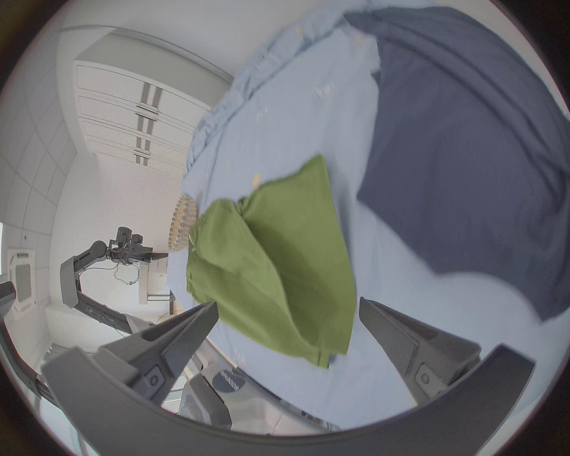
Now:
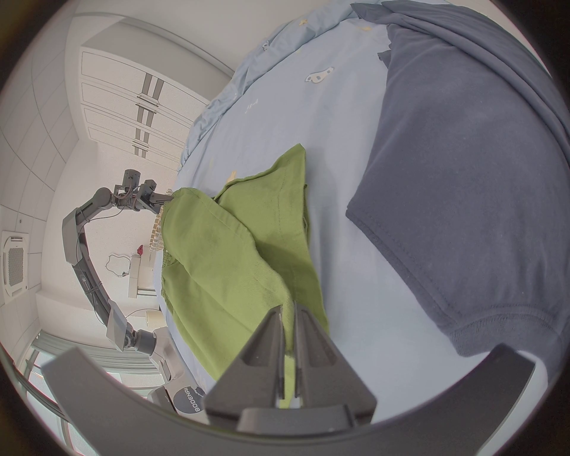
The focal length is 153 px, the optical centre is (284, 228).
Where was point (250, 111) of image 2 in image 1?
[261, 119]
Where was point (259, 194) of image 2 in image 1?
[292, 190]
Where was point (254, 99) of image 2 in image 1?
[263, 107]
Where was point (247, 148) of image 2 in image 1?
[267, 153]
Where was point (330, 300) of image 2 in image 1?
[351, 255]
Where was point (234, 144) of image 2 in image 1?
[251, 149]
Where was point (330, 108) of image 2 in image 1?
[337, 122]
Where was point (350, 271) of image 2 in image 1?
[362, 235]
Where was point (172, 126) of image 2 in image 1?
[174, 133]
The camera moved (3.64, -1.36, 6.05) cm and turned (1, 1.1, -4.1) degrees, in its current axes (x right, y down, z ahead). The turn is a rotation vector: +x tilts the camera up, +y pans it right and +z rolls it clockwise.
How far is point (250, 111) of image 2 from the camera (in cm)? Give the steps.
In image 1: (261, 119)
Lens distortion: too large to triangulate
Estimated depth ≈ 32.9 cm
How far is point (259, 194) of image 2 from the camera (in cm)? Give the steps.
In image 1: (292, 190)
Lens distortion: small
Corrected for the turn = (292, 190) rotated by (-1, -1.1, 4.1) degrees = (292, 193)
Parallax in x = 292 - 259 = 33 px
Pixels from centre = 292 - 284 = 8 px
Depth = (focal length × move right - pixels from centre × move ahead) / parallax = (153 × 3.64 - 8 × 6.05) / 33 = (556.92 - 48.4) / 33 = 508.52 / 33 = 15.4 cm
